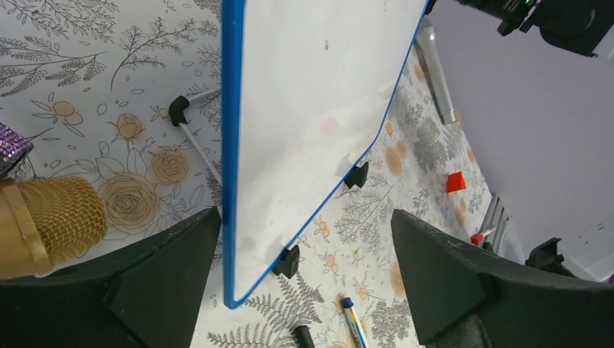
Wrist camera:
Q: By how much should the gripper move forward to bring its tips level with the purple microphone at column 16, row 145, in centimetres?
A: 2.9 cm
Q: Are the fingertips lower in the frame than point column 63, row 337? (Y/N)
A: N
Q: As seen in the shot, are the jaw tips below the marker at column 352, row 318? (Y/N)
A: N
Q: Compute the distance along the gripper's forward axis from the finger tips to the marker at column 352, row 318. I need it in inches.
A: 0.4 in
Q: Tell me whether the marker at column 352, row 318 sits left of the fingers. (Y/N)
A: N
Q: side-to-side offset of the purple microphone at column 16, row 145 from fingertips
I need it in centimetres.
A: 14.4 cm to the left
